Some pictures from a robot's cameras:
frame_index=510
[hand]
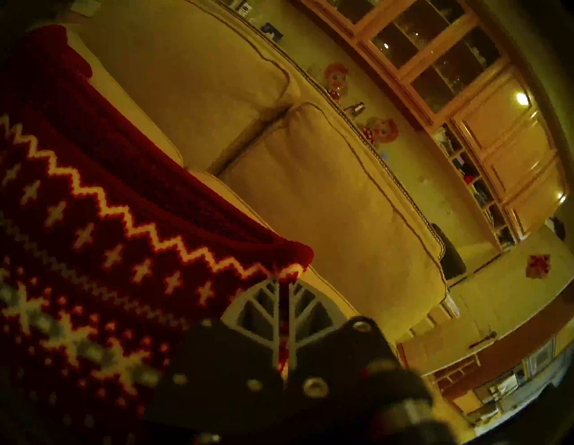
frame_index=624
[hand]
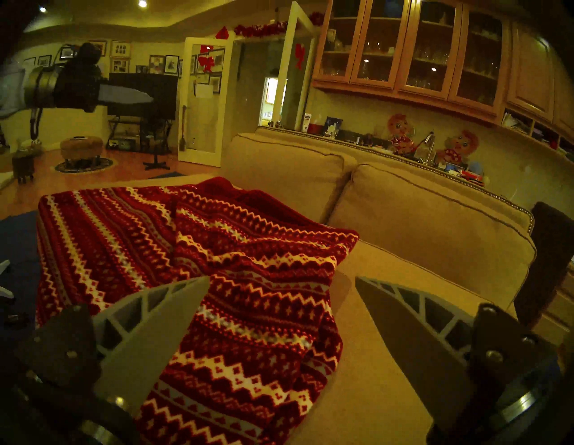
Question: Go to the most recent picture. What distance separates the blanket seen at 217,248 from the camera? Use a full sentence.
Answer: Seen from the camera, the blanket seen at 217,248 lies at a depth of 42.8 cm.

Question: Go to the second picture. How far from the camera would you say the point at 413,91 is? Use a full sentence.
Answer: The distance from the camera to the point at 413,91 is 158.4 cm.

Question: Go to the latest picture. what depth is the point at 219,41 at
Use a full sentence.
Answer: The range from the camera to the point at 219,41 is 295.4 cm.

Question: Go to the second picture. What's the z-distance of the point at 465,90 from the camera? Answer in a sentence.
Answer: The distance between the camera and the point at 465,90 comes out to 135.5 cm.

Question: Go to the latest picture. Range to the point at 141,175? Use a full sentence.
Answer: The range from the camera to the point at 141,175 is 279.4 cm.

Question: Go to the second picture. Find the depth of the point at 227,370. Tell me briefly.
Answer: The point at 227,370 is at a depth of 22.2 cm.

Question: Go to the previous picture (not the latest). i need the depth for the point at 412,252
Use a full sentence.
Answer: Seen from the camera, the point at 412,252 lies at a depth of 48.6 cm.

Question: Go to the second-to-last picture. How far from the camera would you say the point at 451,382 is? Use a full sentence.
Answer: The point at 451,382 appears at a camera distance of 211.1 cm.

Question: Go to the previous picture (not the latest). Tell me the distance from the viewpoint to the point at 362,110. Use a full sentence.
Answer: In camera coordinates, the point at 362,110 has a depth of 172.1 cm.

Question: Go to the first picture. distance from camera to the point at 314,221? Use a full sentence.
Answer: Along the camera's viewing axis, the point at 314,221 is 44.0 cm out.

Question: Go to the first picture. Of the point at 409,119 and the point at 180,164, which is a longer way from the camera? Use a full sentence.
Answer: Ranking the point at 409,119 and the point at 180,164 by depth, the farther comes out as the point at 409,119.

